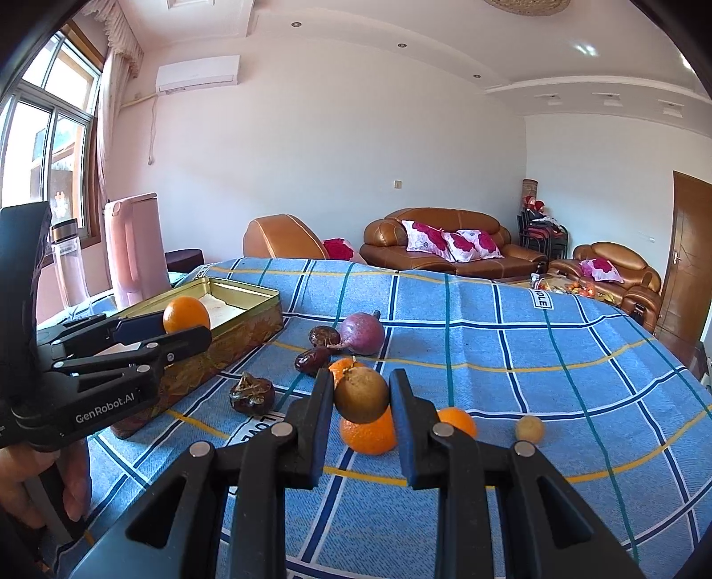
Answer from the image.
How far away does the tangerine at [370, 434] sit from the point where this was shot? The tangerine at [370, 434] sits about 17.6cm away.
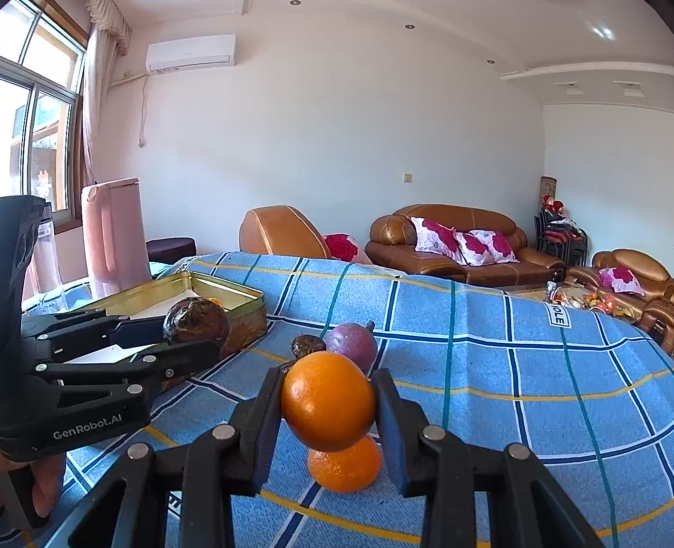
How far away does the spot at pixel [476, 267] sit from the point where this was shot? The spot at pixel [476, 267] sits about 225.3cm away.
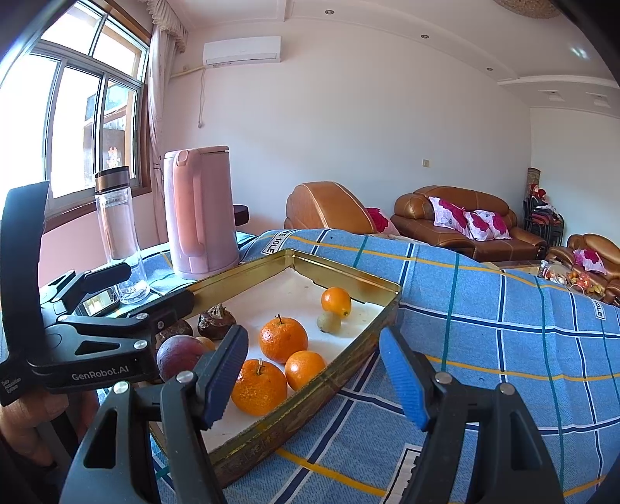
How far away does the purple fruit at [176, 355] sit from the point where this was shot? The purple fruit at [176, 355] sits about 15.3cm away.
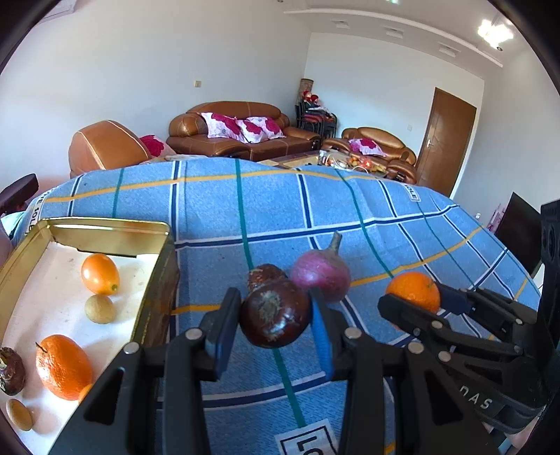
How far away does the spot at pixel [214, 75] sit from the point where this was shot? The spot at pixel [214, 75] sits about 219.9cm away.
